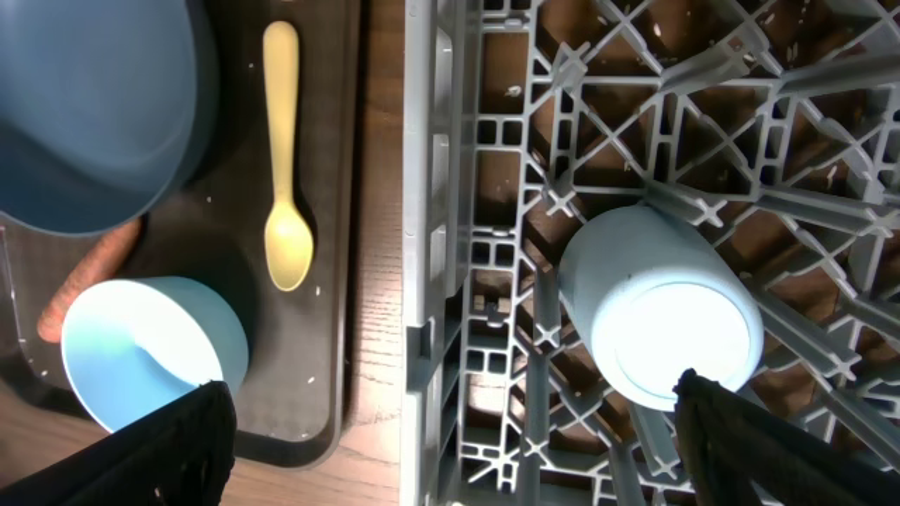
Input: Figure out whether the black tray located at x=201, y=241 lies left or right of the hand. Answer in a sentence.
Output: Relative to the end effector, the black tray located at x=201, y=241 falls on the left.
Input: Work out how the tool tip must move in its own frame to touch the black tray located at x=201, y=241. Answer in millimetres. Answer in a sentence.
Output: Measured from the fingertips in gripper coordinates, the black tray located at x=201, y=241 lies 168 millimetres left, 51 millimetres down and 212 millimetres forward.
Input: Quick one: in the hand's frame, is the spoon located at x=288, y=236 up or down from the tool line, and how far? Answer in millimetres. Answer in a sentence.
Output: In the tool frame, the vertical correction needed to align with the spoon located at x=288, y=236 is 41 millimetres down.
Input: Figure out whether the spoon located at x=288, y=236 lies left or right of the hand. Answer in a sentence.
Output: Relative to the end effector, the spoon located at x=288, y=236 falls on the left.
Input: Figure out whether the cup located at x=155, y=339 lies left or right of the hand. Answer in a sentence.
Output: Relative to the end effector, the cup located at x=155, y=339 falls on the left.
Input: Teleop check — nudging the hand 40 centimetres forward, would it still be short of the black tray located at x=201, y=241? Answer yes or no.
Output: No.
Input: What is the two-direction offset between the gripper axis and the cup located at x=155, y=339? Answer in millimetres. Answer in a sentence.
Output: The sideways and vertical offset from the gripper's axis to the cup located at x=155, y=339 is 216 millimetres left and 128 millimetres down.
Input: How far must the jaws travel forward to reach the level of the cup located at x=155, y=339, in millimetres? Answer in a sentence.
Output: The gripper's remaining advance to be level with the cup located at x=155, y=339 is 205 millimetres.
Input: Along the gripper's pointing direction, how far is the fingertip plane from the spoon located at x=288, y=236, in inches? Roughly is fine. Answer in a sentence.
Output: For the fingertips to be even with the spoon located at x=288, y=236, the arm must advance 8 inches.
